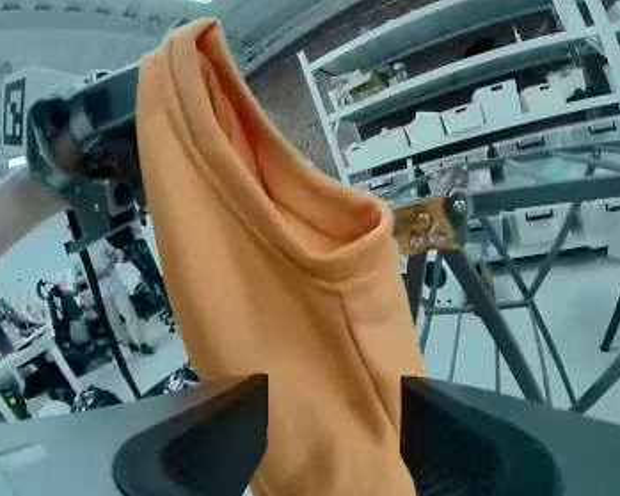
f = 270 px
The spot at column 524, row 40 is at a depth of 138 cm.
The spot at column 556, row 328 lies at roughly 97 cm from the camera.
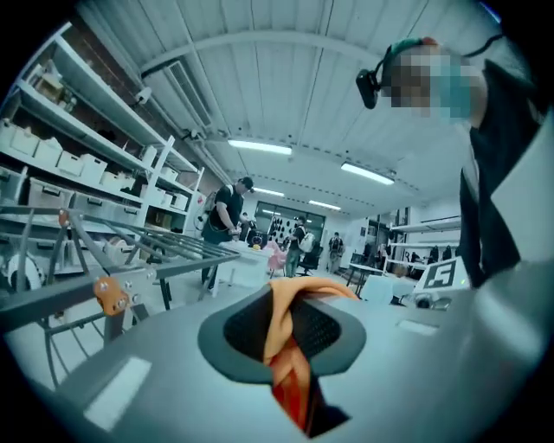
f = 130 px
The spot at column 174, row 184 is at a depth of 177 cm.
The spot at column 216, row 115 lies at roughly 194 cm from the camera.
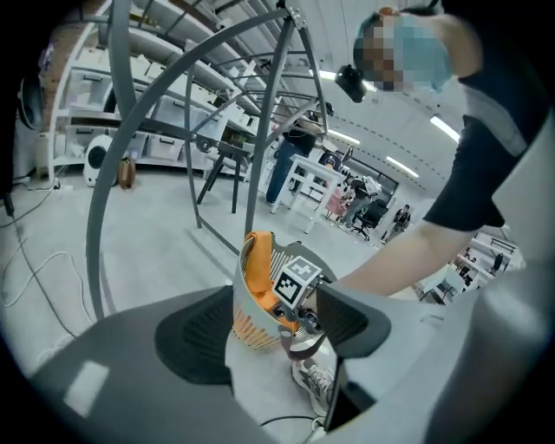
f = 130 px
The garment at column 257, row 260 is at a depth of 43 cm.
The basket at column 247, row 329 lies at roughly 25 cm from the camera.
